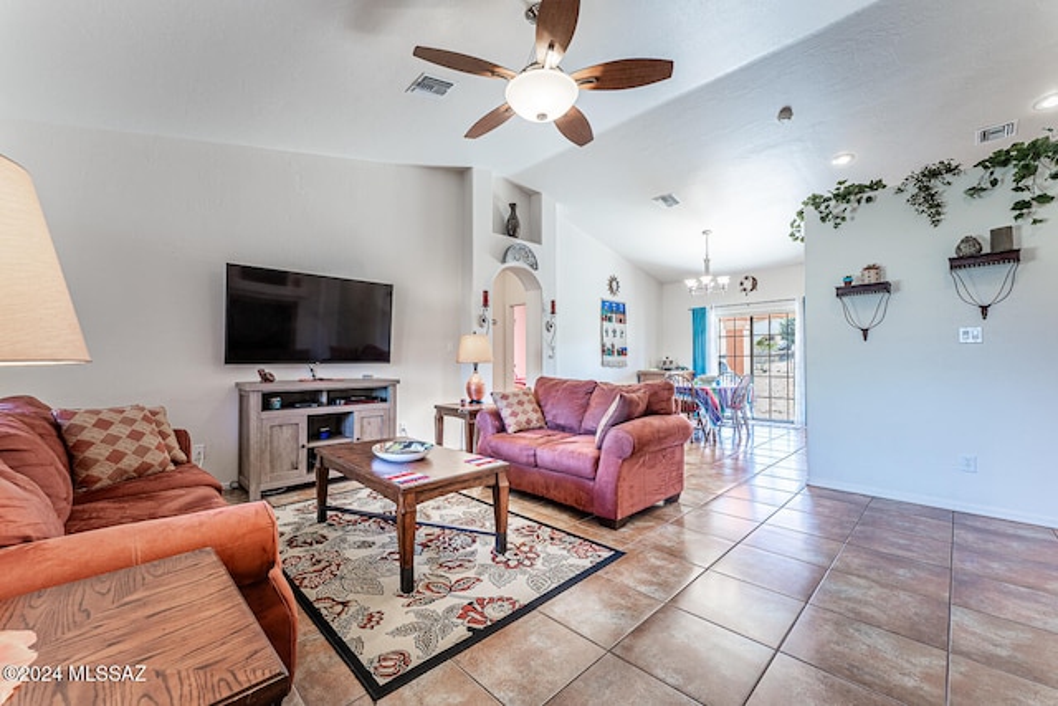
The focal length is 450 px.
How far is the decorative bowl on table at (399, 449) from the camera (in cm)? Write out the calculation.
Endpoints: (371, 450), (431, 450)
True size ≈ 35.1 cm
Apparent size = 431 − 371 = 60 px
Depth = focal length × true size ÷ apparent size = 450 × 35.1 ÷ 60 = 263.2 cm
